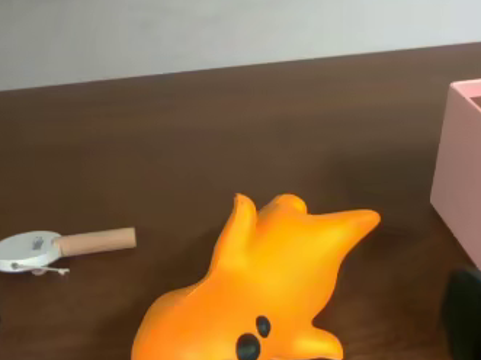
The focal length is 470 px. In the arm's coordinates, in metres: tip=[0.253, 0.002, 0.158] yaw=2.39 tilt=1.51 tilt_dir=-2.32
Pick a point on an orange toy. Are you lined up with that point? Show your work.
Orange toy: pixel (225, 324)
Where the gripper would land if it went straight down: below the image
Error right in the image: about -0.007 m
Error up in the image: about 0.075 m
Image right, in the arm's axes = (cos(yaw), sin(yaw)) = (cos(2.39), sin(2.39)) = (-0.731, 0.683)
Image up, in the arm's axes = (-sin(yaw), cos(yaw)) = (-0.683, -0.731)
Move = error right * image right + error up * image up = -0.007 * (-0.731, 0.683) + 0.075 * (-0.683, -0.731) = (-0.046, -0.060) m
Goal = tip + move = (0.253, 0.002) + (-0.046, -0.060) = (0.207, -0.058) m
Length of the move = sqrt((-0.046)^2 + (-0.060)^2) = 0.076 m
Lined up (within 0.02 m)? 0.076 >= 0.02, so no
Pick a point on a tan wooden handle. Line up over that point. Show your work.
Tan wooden handle: pixel (112, 240)
Where the gripper would land if it went straight down: below the image
Error right in the image: about -0.093 m
Error up in the image: about 0.191 m
Image right, in the arm's axes = (cos(yaw), sin(yaw)) = (cos(2.39), sin(2.39)) = (-0.731, 0.683)
Image up, in the arm's axes = (-sin(yaw), cos(yaw)) = (-0.683, -0.731)
Move = error right * image right + error up * image up = -0.093 * (-0.731, 0.683) + 0.191 * (-0.683, -0.731) = (-0.062, -0.203) m
Goal = tip + move = (0.253, 0.002) + (-0.062, -0.203) = (0.191, -0.201) m
Length of the move = sqrt((-0.062)^2 + (-0.203)^2) = 0.212 m
Lined up to begin with (within 0.02 m)? 0.212 >= 0.02, so no
